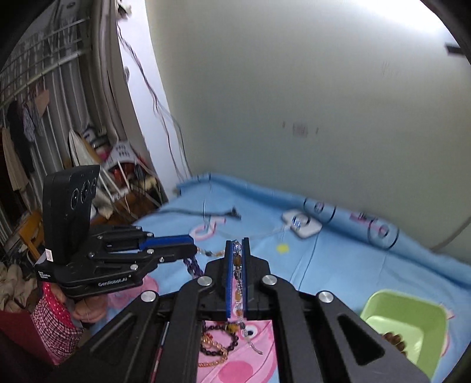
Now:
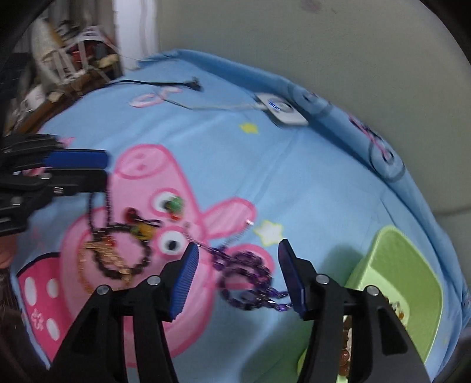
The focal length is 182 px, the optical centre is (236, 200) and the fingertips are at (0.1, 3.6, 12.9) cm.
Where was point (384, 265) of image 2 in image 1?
[387, 311]
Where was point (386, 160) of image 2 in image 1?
[382, 235]
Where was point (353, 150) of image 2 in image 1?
[357, 238]
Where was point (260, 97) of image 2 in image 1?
[285, 216]
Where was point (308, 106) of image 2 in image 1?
[320, 216]
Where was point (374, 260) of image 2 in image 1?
[375, 311]
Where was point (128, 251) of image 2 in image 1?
[222, 339]
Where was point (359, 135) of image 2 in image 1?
[359, 226]
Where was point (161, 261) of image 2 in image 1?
[244, 341]
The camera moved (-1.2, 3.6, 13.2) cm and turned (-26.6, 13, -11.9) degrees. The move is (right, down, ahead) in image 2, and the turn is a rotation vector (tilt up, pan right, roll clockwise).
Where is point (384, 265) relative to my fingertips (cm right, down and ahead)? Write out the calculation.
Same point in image 1: (387, 311)
Lens distortion: too large to triangulate
Depth by eye ≈ 13.5 cm
Right of the camera ≈ 15.6 cm
Down from the camera ≈ 6.9 cm
Offset = (right, down, depth) - fingertips = (15.6, 6.9, 13.5) - (0.1, 3.6, 12.9) = (15.5, 3.3, 0.6) cm
Is that point where the fingertips would close? no
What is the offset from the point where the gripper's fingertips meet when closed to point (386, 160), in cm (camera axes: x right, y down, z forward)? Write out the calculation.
Same point in image 1: (382, 235)
Lens distortion: too large to triangulate
Depth by eye ≈ 19.0 cm
Right of the camera ≈ 21.7 cm
Down from the camera ≈ -5.8 cm
Offset = (right, down, depth) - fingertips = (21.7, -5.8, 19.0) - (0.1, 3.6, 12.9) = (21.6, -9.4, 6.1) cm
Is that point where the fingertips would close? no
